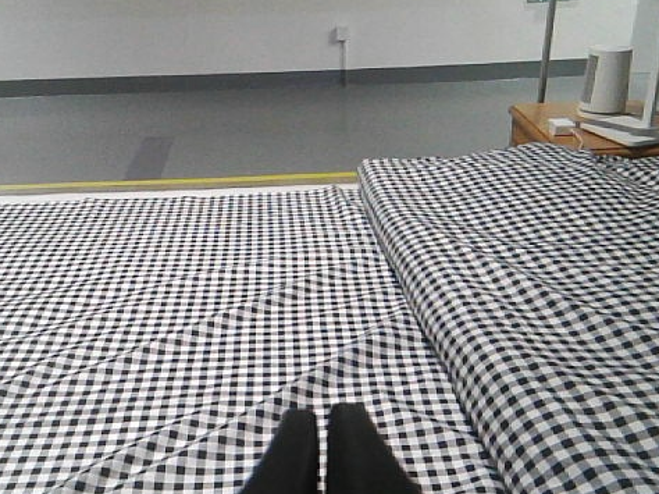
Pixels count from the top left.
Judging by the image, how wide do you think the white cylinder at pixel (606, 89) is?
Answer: ~0.4 ft
